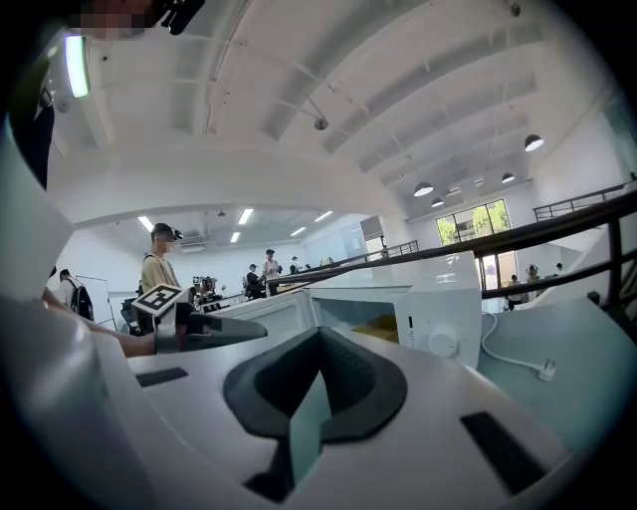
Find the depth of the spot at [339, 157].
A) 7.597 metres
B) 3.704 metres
B)
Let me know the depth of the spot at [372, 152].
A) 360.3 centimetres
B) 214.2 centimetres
A)
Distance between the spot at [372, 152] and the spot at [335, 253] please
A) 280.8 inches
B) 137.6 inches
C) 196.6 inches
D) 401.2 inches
B)
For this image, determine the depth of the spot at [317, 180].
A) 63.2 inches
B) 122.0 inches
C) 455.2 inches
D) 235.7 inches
B)
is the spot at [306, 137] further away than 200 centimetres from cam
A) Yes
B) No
A)
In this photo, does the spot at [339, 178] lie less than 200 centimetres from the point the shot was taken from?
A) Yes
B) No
B)
